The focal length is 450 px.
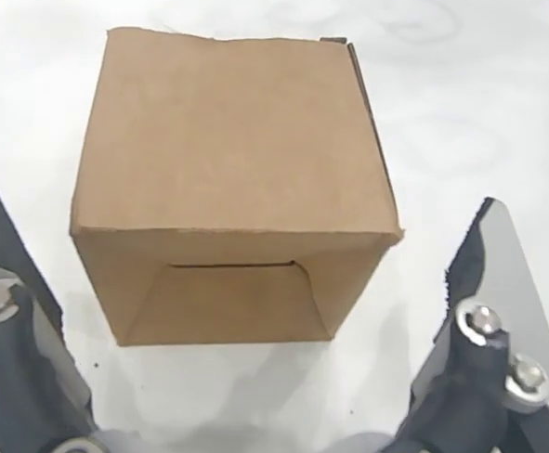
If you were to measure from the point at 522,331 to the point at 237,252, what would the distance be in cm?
6.2

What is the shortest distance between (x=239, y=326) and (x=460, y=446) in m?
0.092

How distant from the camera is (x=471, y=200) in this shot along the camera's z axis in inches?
8.94

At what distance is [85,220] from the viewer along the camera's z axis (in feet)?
0.313

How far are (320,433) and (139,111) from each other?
0.121 metres

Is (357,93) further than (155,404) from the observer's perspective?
No

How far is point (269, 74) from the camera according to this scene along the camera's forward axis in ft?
0.429

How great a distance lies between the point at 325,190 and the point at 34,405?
0.242ft

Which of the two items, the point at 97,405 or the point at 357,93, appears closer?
the point at 357,93

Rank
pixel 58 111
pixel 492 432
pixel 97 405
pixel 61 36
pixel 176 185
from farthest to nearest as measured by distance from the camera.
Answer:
pixel 61 36, pixel 58 111, pixel 97 405, pixel 176 185, pixel 492 432

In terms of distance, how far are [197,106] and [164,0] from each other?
215 mm

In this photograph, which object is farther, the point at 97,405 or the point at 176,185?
the point at 97,405

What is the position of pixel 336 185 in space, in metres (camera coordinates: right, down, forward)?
(0.015, -0.010, 0.111)

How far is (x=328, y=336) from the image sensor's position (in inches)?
6.77

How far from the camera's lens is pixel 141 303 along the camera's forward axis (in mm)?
133

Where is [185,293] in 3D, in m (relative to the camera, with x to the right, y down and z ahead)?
(-0.026, 0.019, 0.130)

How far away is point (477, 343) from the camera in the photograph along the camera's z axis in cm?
8.1

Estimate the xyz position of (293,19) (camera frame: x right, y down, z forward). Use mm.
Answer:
(13, -141, 293)

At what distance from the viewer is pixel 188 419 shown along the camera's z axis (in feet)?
0.505

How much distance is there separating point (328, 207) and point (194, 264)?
0.037 meters

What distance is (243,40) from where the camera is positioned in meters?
0.139

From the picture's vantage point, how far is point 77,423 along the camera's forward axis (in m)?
0.069

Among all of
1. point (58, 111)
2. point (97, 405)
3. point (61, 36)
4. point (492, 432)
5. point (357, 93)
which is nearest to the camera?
point (492, 432)
